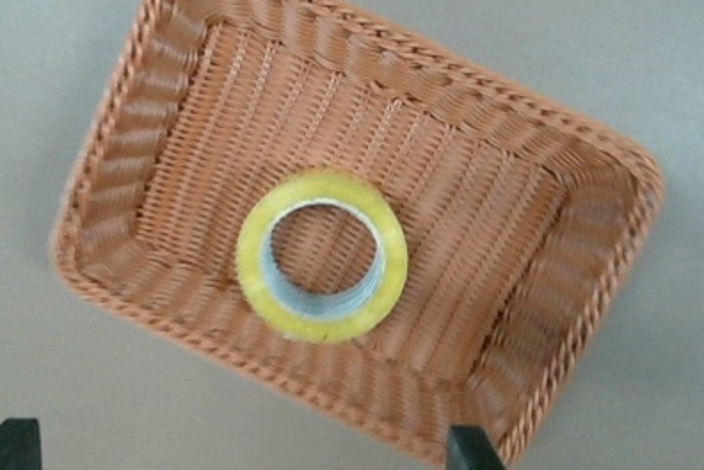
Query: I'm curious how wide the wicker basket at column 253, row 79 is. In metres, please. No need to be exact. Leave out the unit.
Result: 0.34
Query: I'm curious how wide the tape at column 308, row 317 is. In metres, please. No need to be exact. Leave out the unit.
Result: 0.11
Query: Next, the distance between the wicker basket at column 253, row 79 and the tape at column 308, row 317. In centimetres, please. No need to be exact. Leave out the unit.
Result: 17
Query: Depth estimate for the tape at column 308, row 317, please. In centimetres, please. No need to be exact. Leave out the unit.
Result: 47
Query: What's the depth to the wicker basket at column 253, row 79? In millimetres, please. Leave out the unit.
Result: 486
